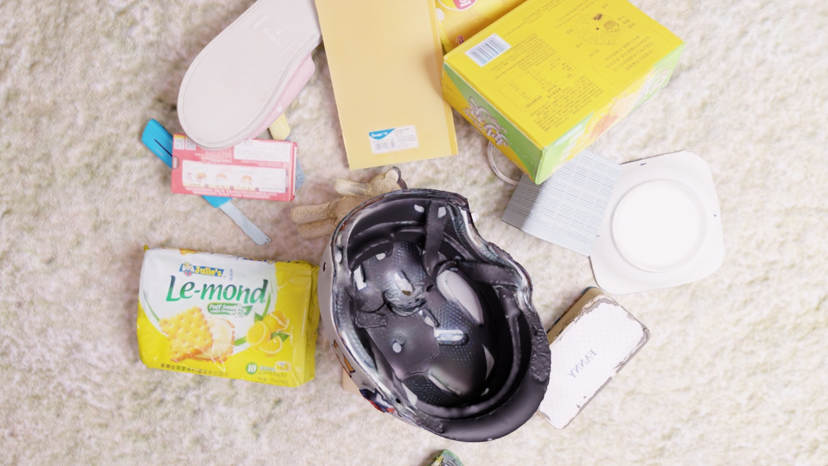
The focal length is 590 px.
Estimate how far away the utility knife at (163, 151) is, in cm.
77.3
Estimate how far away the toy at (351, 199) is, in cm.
74.3
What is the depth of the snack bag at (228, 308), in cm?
76.0
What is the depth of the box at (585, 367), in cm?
73.4
